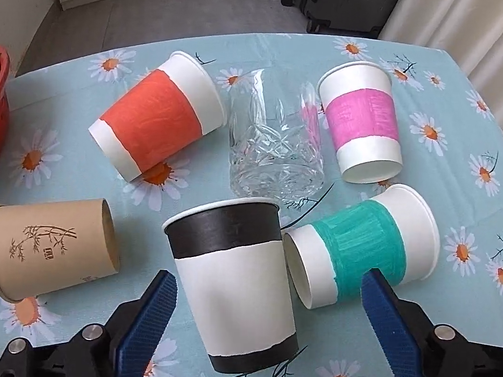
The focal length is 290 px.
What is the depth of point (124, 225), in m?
0.203
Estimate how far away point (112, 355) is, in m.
0.063
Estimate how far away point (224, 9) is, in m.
1.044
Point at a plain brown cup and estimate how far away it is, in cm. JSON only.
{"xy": [43, 248], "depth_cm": 13.1}
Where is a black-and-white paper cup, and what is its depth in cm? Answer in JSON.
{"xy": [227, 248], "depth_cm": 14.6}
